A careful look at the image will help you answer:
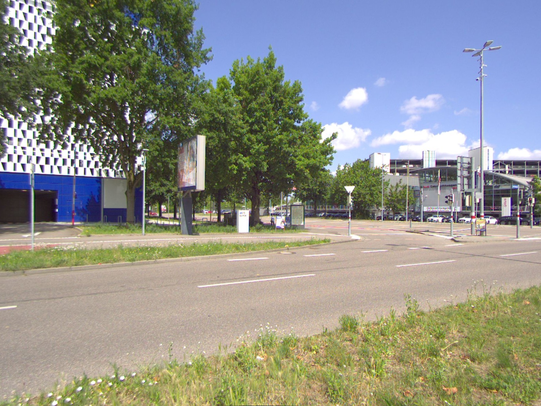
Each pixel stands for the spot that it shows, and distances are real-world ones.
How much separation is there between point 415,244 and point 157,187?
54.4 meters

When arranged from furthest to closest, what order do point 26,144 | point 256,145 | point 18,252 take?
point 26,144, point 256,145, point 18,252

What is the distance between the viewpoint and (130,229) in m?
18.4

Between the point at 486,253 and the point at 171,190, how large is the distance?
177ft

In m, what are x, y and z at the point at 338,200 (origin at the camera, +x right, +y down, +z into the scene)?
(15.70, -0.47, 77.49)

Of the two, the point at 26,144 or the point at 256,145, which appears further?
the point at 26,144

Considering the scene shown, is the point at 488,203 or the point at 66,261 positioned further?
the point at 488,203

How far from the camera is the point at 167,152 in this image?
73.0ft

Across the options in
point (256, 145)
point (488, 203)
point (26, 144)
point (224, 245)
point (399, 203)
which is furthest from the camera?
point (488, 203)

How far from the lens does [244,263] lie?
31.8ft

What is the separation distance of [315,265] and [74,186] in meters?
32.2

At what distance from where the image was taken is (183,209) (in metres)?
19.7

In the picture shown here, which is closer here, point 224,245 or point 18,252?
point 18,252

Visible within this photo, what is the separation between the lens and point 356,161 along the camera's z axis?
70.5 metres

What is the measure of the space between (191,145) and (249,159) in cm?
832

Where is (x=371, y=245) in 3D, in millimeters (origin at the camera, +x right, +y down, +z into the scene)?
(4707, 1892, 15638)

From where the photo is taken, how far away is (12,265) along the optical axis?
26.3 ft

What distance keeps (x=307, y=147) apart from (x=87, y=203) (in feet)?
76.2

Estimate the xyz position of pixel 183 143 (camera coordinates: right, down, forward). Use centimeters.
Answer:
(-514, -335, 1955)

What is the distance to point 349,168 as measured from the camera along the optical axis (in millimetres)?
73026

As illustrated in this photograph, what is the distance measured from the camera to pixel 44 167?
31788 millimetres

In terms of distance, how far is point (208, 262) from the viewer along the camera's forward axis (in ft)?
32.0

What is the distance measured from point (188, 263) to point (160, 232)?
1018 cm
